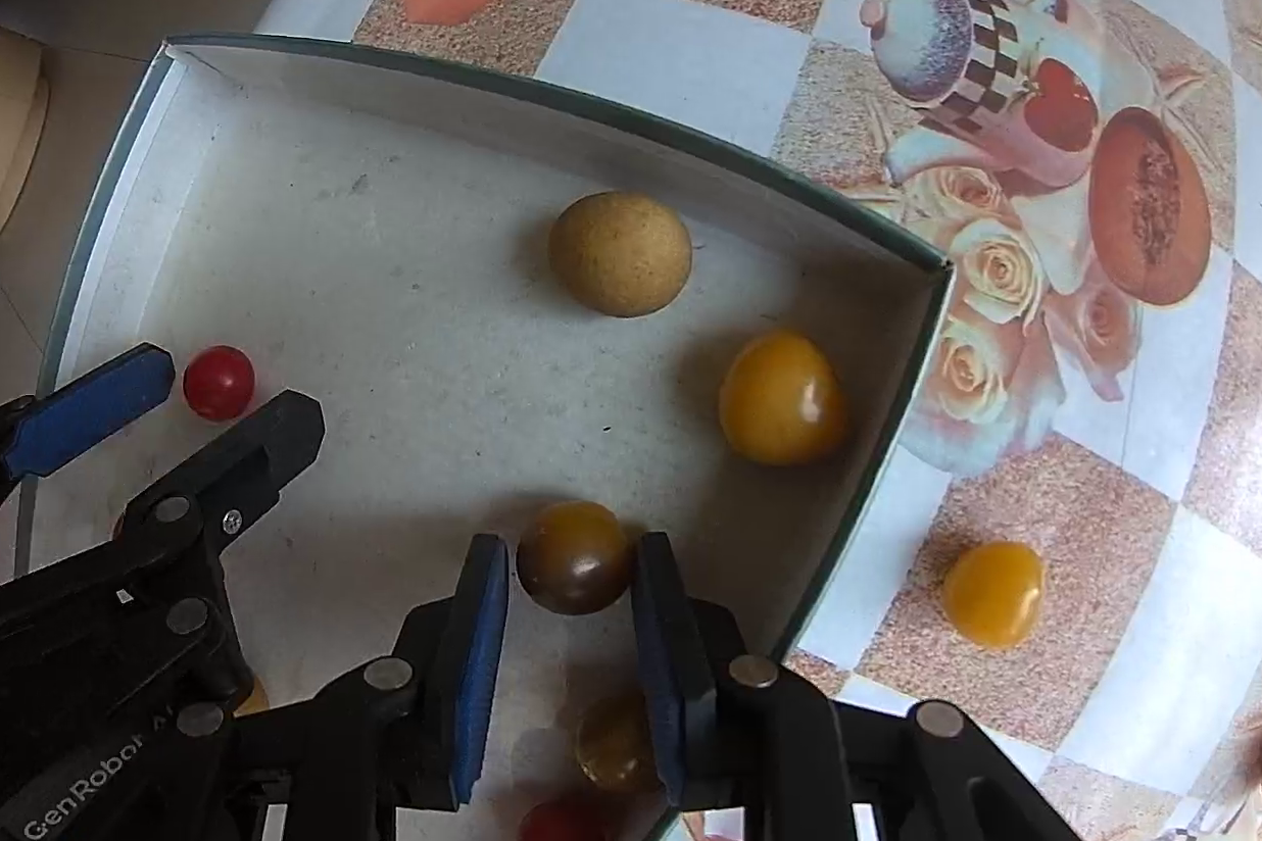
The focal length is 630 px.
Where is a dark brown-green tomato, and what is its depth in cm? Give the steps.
Location: (572, 554)
Edge pixels: (572, 501), (572, 614)
Size in pixels = 614 − 501 = 113 px
Actual size ≈ 2.1 cm
Distance = focal length × actual size / size in pixels = 630 × 2.1 / 113 = 11.7 cm
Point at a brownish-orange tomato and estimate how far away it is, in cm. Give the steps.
Location: (782, 411)
Edge pixels: (756, 338), (801, 463)
Size in pixels = √((801 − 756)² + (463 − 338)²) = 133 px
Actual size ≈ 2.3 cm
Distance = focal length × actual size / size in pixels = 630 × 2.3 / 133 = 10.9 cm
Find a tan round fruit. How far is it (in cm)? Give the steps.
Location: (618, 250)
Edge pixels: (548, 254), (691, 254)
Size in pixels = 691 − 548 = 143 px
Actual size ≈ 2.7 cm
Distance = focal length × actual size / size in pixels = 630 × 2.7 / 143 = 11.9 cm
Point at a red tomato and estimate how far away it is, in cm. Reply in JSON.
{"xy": [221, 379], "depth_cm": 14.4}
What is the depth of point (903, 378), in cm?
8.7
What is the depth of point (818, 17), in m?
0.125
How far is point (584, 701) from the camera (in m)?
0.130
